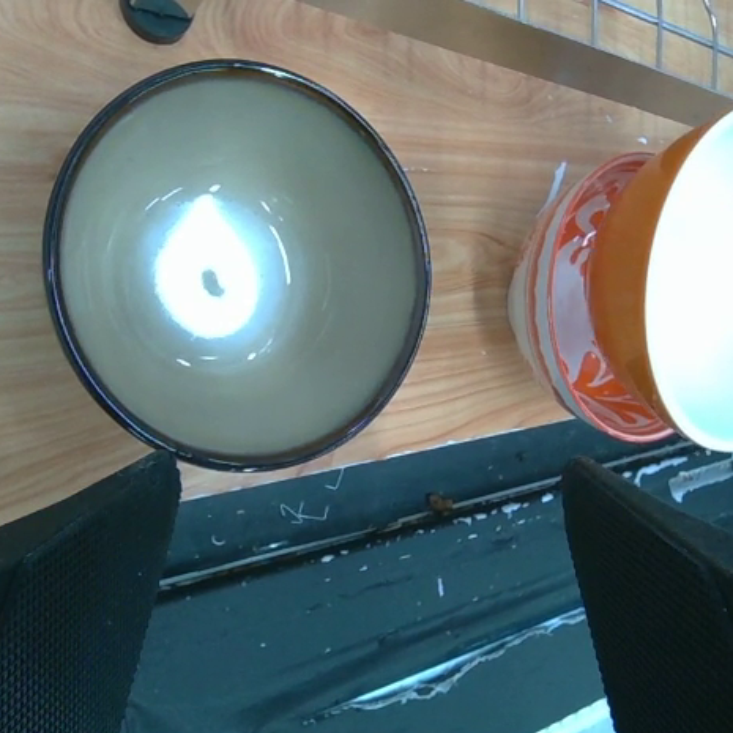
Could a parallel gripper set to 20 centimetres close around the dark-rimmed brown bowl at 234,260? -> yes
